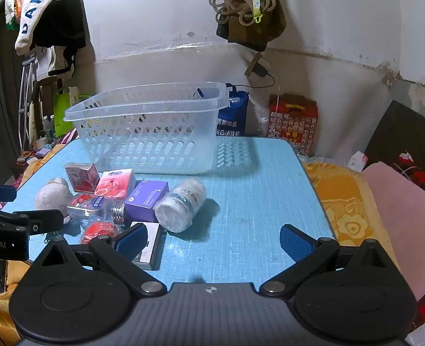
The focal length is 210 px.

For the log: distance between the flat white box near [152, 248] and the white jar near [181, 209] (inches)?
Just about 2in.
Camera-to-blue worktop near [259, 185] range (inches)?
13in from the camera.
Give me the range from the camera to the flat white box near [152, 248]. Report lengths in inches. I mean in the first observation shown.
The depth is 8in.
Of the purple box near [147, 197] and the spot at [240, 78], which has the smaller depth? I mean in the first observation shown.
The purple box near [147, 197].
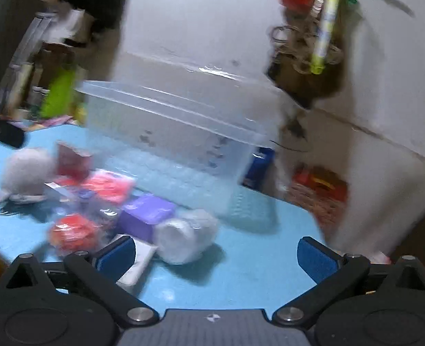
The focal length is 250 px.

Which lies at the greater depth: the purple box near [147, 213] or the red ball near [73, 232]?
The purple box is the more distant one.
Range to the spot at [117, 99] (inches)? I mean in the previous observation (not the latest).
The spot at [117, 99] sits about 17in away.
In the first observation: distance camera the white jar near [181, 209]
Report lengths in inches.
About 8in from the camera.
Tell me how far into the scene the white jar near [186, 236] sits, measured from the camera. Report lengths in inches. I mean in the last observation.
About 8in.
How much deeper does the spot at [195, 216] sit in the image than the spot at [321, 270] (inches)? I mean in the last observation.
I'd say 5in.
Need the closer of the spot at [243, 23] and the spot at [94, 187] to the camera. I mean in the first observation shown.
Going with the spot at [94, 187].
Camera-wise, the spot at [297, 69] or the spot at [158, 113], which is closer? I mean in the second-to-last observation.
the spot at [158, 113]
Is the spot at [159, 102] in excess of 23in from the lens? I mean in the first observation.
no
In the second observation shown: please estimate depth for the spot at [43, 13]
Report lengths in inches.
The spot at [43, 13] sits about 46in away.
